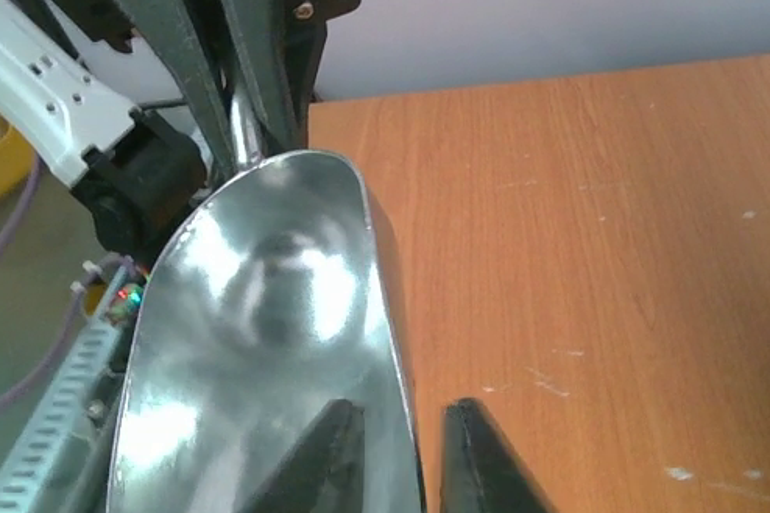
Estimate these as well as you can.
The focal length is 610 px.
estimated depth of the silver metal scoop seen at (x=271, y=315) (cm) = 15.1
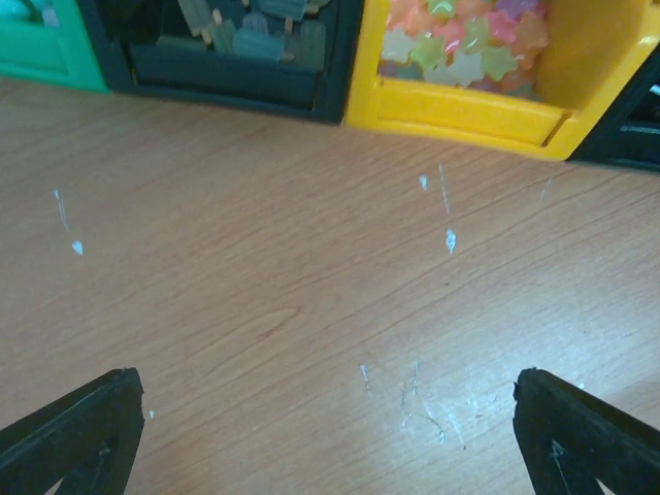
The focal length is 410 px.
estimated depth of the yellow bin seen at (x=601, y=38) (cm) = 18.2
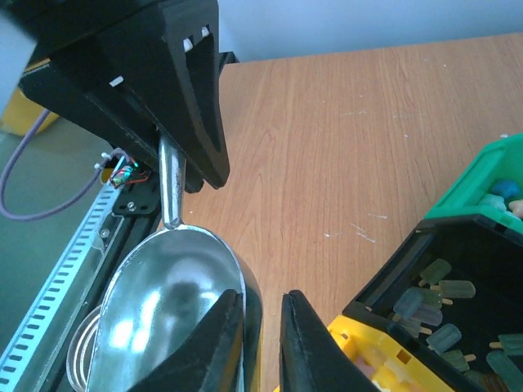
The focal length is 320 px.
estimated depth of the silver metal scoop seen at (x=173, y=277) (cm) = 12.4
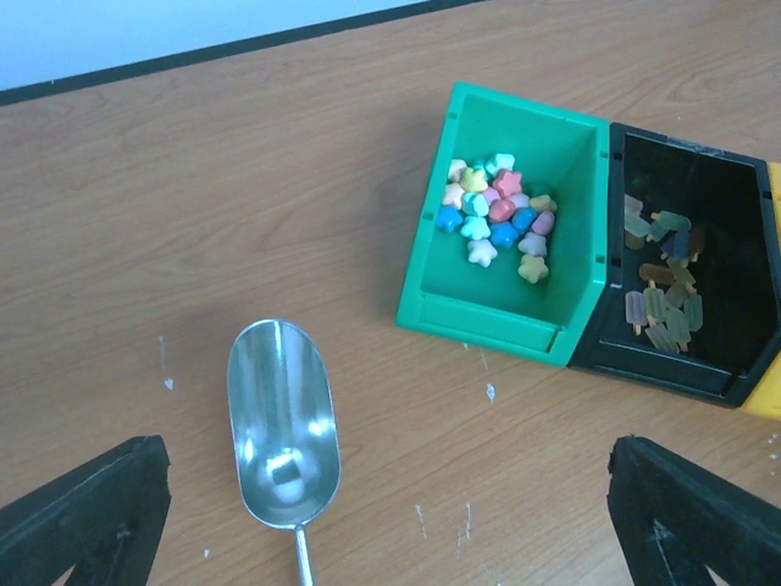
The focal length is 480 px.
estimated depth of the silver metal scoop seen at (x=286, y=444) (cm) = 28.8
